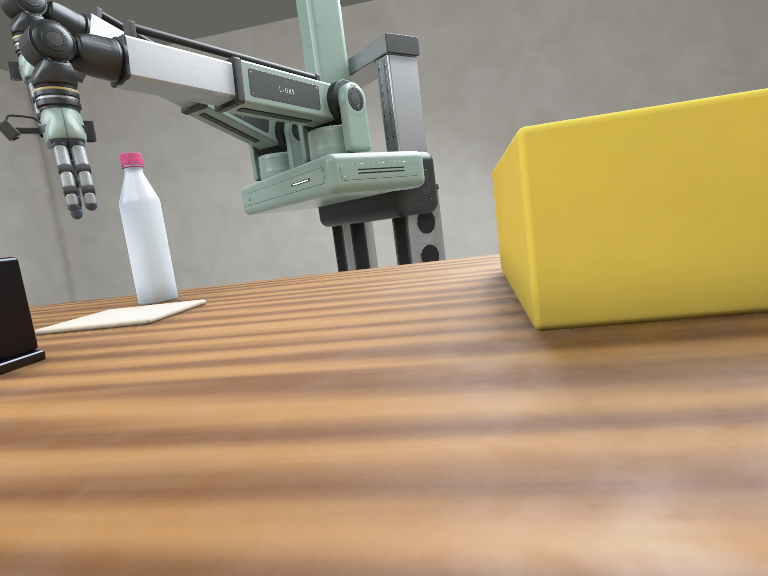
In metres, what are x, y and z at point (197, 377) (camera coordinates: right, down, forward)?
(-0.120, 0.058, 0.314)

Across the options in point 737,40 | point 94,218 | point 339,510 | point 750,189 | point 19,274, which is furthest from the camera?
point 94,218

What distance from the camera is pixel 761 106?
273mm

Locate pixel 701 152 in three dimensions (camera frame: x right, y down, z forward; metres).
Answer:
(0.184, -0.079, 0.282)

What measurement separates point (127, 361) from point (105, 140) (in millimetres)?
6153

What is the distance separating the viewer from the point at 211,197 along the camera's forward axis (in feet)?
17.697

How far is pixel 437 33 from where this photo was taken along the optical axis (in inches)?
186.46

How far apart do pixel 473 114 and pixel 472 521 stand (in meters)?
5.063

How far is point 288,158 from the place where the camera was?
144.7cm

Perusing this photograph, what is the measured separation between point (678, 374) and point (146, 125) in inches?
242.17

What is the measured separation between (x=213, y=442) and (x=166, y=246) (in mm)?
659

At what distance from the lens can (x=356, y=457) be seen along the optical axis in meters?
0.178

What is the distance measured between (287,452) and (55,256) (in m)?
6.729

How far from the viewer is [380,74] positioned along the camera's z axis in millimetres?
1298

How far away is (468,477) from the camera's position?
155 millimetres

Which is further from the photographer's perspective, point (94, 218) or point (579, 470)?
point (94, 218)

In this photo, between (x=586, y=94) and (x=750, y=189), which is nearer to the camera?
(x=750, y=189)

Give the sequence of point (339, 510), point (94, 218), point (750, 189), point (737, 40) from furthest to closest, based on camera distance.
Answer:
point (94, 218) > point (737, 40) > point (750, 189) > point (339, 510)

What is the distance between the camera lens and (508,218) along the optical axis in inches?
16.89

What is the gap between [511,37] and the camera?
4631 millimetres

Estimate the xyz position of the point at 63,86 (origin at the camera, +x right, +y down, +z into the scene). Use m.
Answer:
(-0.488, -0.307, 0.740)

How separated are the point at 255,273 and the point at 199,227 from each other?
2.701 feet
